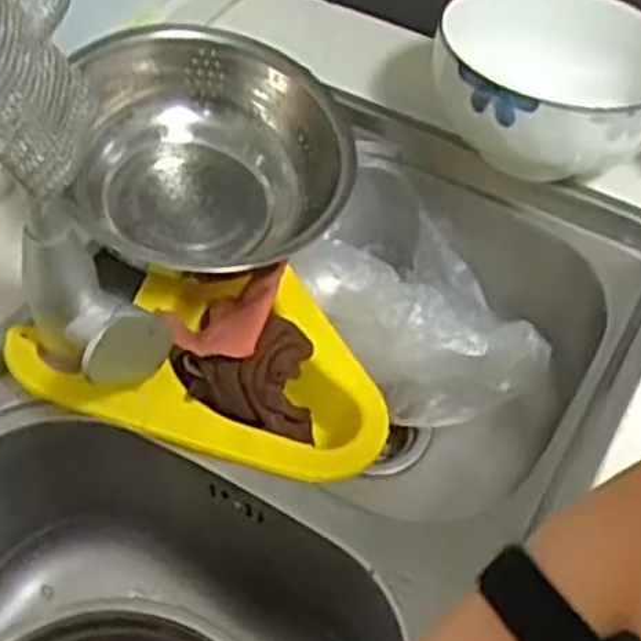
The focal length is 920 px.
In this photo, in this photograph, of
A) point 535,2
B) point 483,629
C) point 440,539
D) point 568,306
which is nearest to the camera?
point 483,629

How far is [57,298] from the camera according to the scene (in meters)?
0.569

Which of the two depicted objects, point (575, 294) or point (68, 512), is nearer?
point (68, 512)

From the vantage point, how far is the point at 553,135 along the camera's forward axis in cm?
65.2

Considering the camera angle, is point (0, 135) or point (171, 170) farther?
point (171, 170)

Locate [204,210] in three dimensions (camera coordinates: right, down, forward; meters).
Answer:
(-0.090, -0.086, 0.715)

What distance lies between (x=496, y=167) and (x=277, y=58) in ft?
0.628

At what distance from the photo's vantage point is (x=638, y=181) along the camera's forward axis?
0.717m

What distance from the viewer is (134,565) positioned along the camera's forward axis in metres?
0.698

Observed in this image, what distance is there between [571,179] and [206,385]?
0.327 m

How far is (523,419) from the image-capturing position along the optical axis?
834mm

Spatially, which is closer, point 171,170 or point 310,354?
point 310,354

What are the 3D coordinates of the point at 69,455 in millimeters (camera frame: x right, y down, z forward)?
(-170, 92, 619)

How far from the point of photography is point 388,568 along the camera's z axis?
55.6cm

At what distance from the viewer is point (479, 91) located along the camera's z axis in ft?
2.124

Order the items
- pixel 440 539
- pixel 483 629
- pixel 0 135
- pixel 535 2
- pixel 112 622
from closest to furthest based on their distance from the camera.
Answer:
1. pixel 483 629
2. pixel 0 135
3. pixel 440 539
4. pixel 112 622
5. pixel 535 2

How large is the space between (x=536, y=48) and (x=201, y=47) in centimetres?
26.6

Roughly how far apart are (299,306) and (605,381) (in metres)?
0.227

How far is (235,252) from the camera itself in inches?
27.78

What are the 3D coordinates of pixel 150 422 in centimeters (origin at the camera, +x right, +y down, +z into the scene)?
(-11.1, 6.7, 59.8)

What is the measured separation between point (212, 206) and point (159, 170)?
51mm

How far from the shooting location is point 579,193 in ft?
2.374

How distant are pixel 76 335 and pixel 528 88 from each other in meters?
0.460
